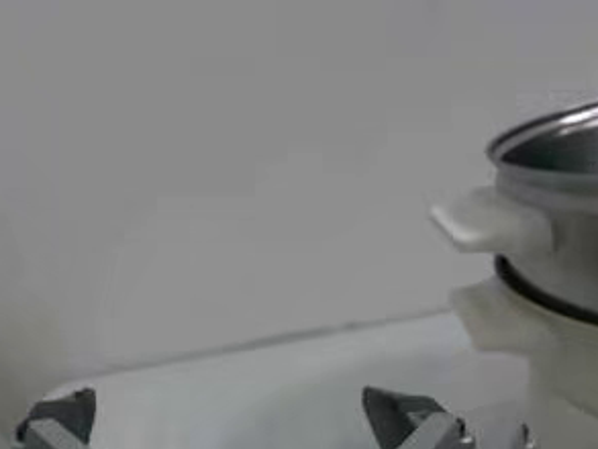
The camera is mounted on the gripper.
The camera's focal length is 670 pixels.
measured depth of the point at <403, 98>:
704 mm
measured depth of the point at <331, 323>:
751 mm
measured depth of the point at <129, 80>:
679 mm
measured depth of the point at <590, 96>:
714 mm
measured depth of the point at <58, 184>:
695 mm
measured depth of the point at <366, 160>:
715 mm
